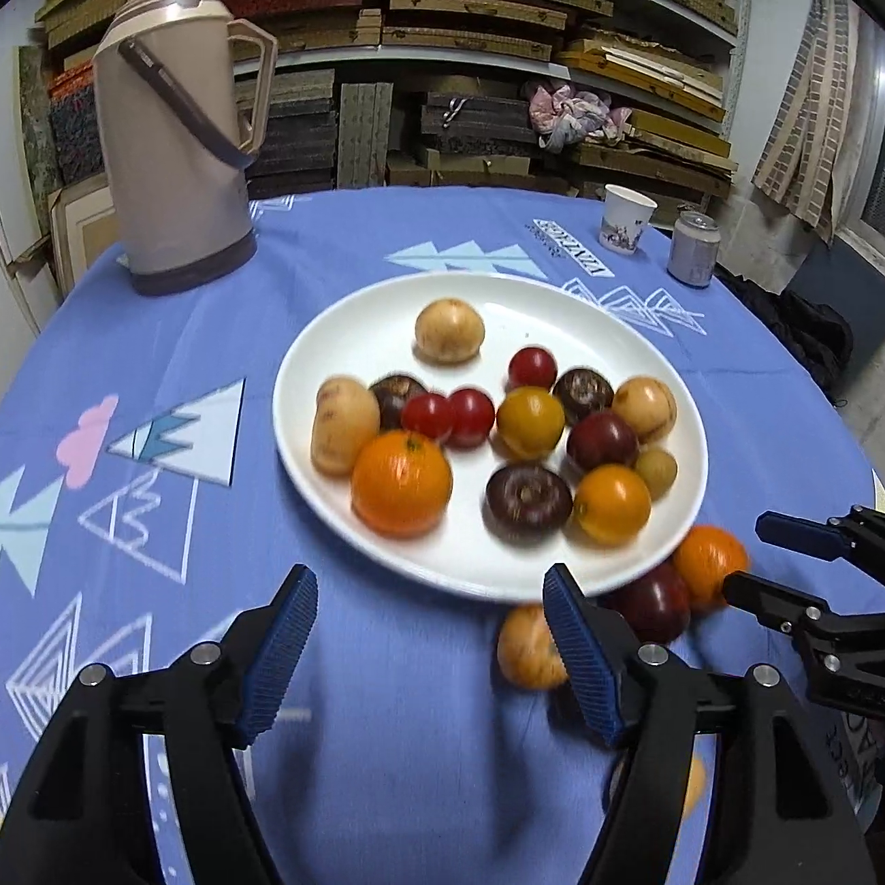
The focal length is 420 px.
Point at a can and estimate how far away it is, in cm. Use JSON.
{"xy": [691, 249], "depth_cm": 39.9}
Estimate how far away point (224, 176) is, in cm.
30.6
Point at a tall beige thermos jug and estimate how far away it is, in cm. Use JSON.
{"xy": [178, 150], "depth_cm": 24.8}
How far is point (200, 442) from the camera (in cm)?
23.5
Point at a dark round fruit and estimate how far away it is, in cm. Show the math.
Position in the image: (527, 504)
Edges: (485, 506), (571, 494)
Size in pixels = sqrt((571 - 485)**2 + (506 - 494)**2) = 87 px
Real size ~ 4.2 cm
Distance from the camera = focal length * real size / size in pixels = 420 * 4.2 / 87 = 20.3 cm
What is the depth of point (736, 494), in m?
0.235
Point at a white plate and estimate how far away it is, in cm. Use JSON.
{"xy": [375, 327], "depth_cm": 28.4}
